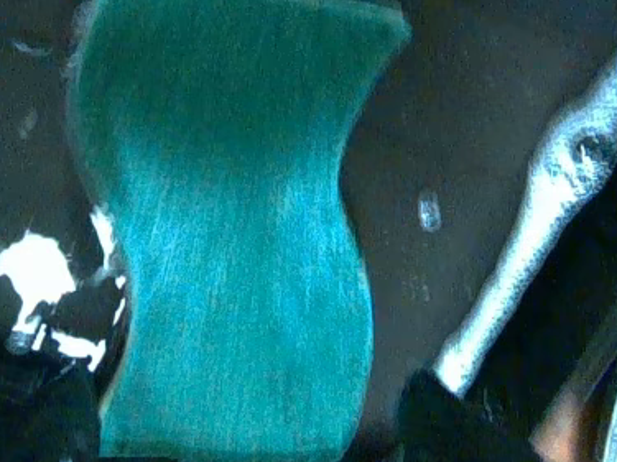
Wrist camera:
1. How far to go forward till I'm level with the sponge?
38 millimetres forward.
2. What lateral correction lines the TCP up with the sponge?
Probably 3 millimetres right.
